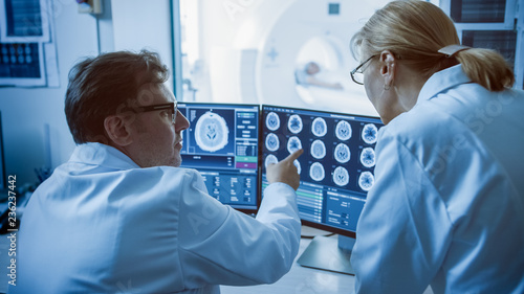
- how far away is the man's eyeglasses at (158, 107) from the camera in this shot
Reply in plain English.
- The scene depth at the man's eyeglasses at (158, 107) is 1.35 metres.
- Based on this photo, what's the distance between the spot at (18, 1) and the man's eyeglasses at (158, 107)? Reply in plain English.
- The distance of the spot at (18, 1) from the man's eyeglasses at (158, 107) is about 1.13 metres.
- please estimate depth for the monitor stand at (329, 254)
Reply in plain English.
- From the look of it, the monitor stand at (329, 254) is 1.69 metres from the camera.
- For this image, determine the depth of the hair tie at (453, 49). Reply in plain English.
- The range from the camera to the hair tie at (453, 49) is 1.24 metres.
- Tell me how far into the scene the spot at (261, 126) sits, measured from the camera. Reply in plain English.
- The distance from the camera to the spot at (261, 126) is 1.73 metres.
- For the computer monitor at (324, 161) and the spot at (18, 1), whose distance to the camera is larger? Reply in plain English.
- Of the pair the computer monitor at (324, 161) and the spot at (18, 1), the one farther out is the spot at (18, 1).
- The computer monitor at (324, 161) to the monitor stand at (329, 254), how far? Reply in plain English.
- The actual distance between the computer monitor at (324, 161) and the monitor stand at (329, 254) is close to 0.25 metres.
